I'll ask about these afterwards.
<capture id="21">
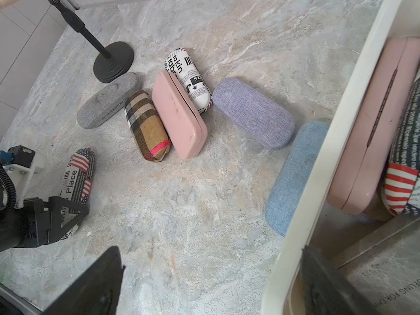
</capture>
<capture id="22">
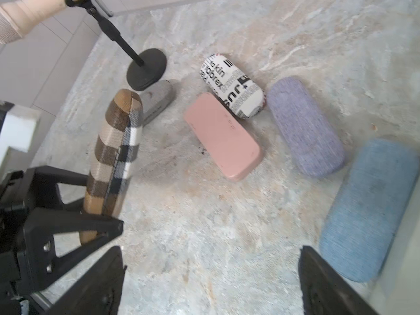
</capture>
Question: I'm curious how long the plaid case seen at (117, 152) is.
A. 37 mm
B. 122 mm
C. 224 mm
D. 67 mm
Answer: B

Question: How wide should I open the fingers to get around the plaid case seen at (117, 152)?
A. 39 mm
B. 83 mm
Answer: A

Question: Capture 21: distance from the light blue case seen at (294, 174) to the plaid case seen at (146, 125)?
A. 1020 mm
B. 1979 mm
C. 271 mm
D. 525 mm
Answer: C

